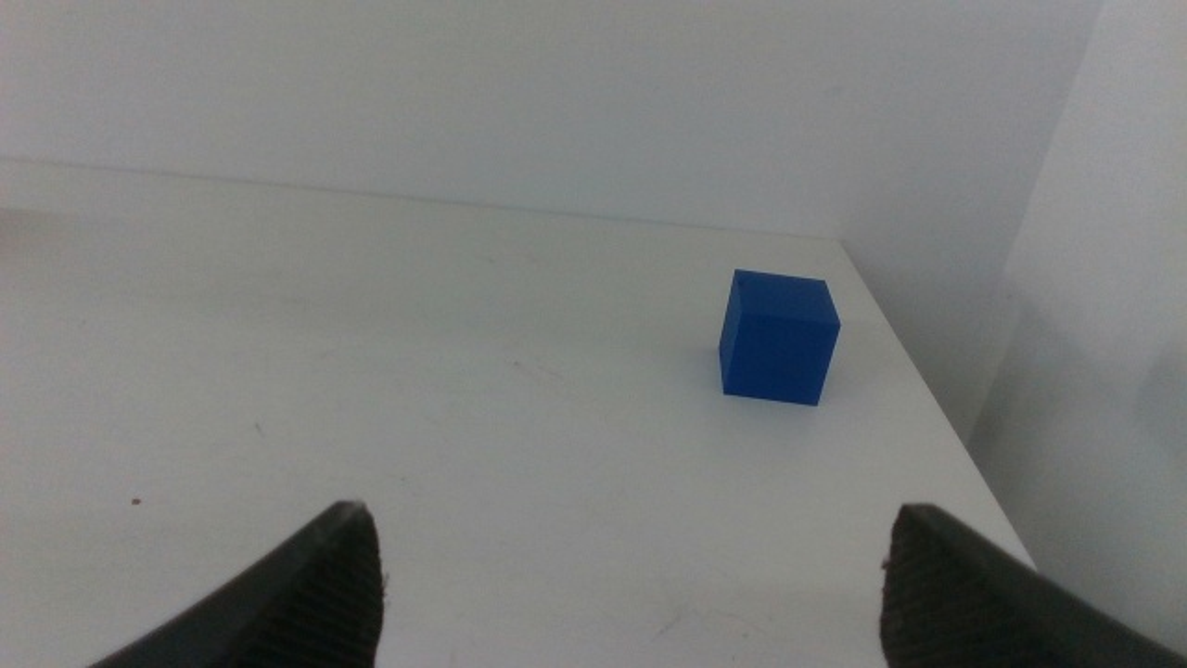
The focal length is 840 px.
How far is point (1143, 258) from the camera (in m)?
0.531
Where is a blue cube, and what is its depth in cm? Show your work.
Location: (781, 331)
Opposite edges: (771, 398), (787, 276)
Apparent size = sqrt((787 - 771)^2 + (398 - 276)^2) = 123 px
Physical size ≈ 6.8 cm
Depth = focal length * physical size / apparent size = 840 * 6.8 / 123 = 46.4 cm
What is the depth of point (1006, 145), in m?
0.638
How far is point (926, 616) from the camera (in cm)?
10.5
